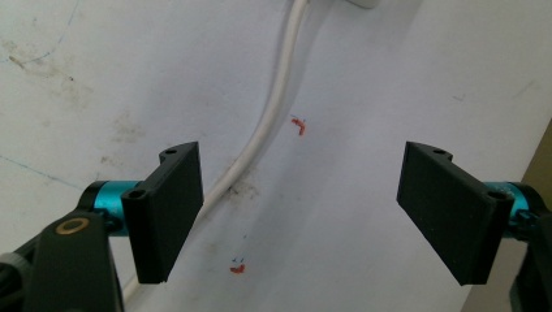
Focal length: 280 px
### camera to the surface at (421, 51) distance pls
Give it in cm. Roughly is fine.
About 17 centimeters

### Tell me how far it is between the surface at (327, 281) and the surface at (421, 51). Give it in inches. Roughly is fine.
About 6 inches

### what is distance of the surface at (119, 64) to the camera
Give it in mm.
About 168 millimeters

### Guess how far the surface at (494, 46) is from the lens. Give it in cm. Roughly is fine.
About 18 centimeters

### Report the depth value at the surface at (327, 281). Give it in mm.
About 175 millimeters

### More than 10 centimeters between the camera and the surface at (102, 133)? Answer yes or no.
Yes

